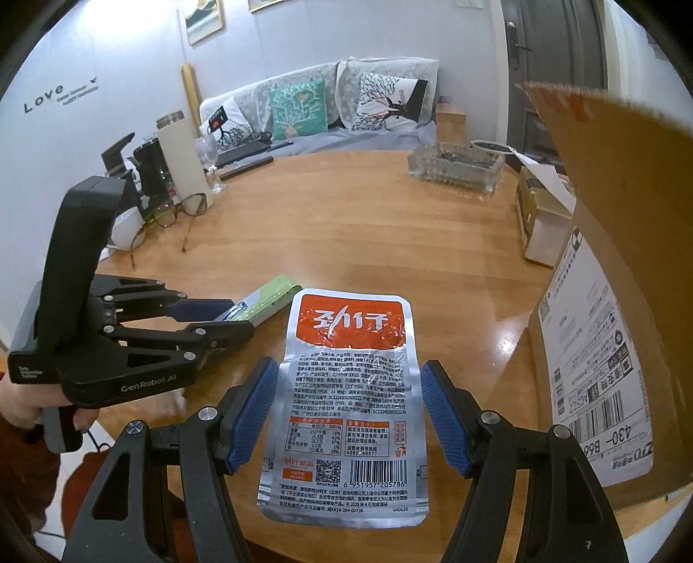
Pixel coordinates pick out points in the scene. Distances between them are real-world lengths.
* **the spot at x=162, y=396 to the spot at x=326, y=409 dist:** 16.4 cm
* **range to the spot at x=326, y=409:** 10.7 cm
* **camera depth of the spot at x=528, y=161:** 23.1 cm
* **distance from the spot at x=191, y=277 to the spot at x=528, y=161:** 43.3 cm
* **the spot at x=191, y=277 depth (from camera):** 28.9 cm
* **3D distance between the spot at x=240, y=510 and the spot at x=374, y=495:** 9.8 cm
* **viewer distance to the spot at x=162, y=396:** 17.3 cm
